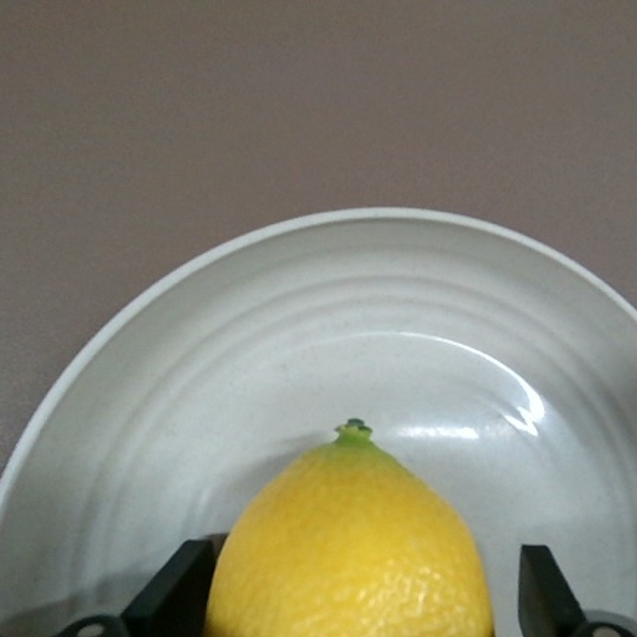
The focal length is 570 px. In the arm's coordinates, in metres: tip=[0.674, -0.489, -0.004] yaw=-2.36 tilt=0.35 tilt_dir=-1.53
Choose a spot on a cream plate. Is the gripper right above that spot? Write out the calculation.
Cream plate: at (369, 295)
Going straight down, the gripper lands at: (366, 576)
Offset right in the picture ~ -0.002 m
Offset up in the picture ~ 0.078 m
Picture right, in the arm's axes = (cos(yaw), sin(yaw)) = (cos(-2.36), sin(-2.36)) = (-0.710, -0.704)
Picture up, in the arm's axes = (-sin(yaw), cos(yaw)) = (0.704, -0.710)
Move = offset right * picture right + offset up * picture up = -0.002 * (-0.710, -0.704) + 0.078 * (0.704, -0.710) = (0.056, -0.054) m
Goal = tip + move = (0.674, -0.489) + (0.056, -0.054) = (0.730, -0.543) m
Length of the move = sqrt(0.056**2 + (-0.054)**2) = 0.078 m
Lined up (within 0.02 m)? 0.078 >= 0.02, so no
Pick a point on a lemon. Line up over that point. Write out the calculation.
Lemon: at (347, 592)
Going straight down, the gripper lands at: (366, 576)
Offset right in the picture ~ -0.015 m
Offset up in the picture ~ 0.011 m (measured parallel to the ground, though from here the point appears below the landing spot)
Picture right, in the arm's axes = (cos(yaw), sin(yaw)) = (cos(-2.36), sin(-2.36)) = (-0.710, -0.704)
Picture up, in the arm's axes = (-sin(yaw), cos(yaw)) = (0.704, -0.710)
Move = offset right * picture right + offset up * picture up = -0.015 * (-0.710, -0.704) + 0.011 * (0.704, -0.710) = (0.018, 0.003) m
Goal = tip + move = (0.674, -0.489) + (0.018, 0.003) = (0.692, -0.486) m
Length of the move = sqrt(0.018**2 + 0.003**2) = 0.018 m
Lined up already (within 0.02 m)? 0.018 < 0.02, so yes
